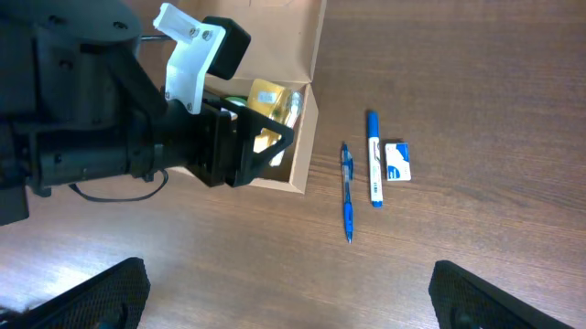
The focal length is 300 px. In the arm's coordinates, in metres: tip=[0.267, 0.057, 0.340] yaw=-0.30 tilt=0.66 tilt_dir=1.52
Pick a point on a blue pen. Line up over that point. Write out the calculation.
Blue pen: pixel (346, 156)
Going straight down, the gripper lands at: (337, 237)
Gap right in the image ≈ 0.017 m
Gap up in the image ≈ 0.118 m
Image right, in the arm's axes = (cos(yaw), sin(yaw)) = (cos(-0.30), sin(-0.30)) = (0.955, -0.296)
Image up, in the arm's axes = (-sin(yaw), cos(yaw)) = (0.296, 0.955)
Move = gap right × image right + gap up × image up = 0.017 × (0.955, -0.296) + 0.118 × (0.296, 0.955) = (0.051, 0.108) m
Target = tip + move = (0.267, 0.057) + (0.051, 0.108) = (0.318, 0.165) m
Distance to move = √(0.051² + 0.108²) = 0.119 m
Lined up before the move (within 0.02 m)? 0.119 ≥ 0.02, so no
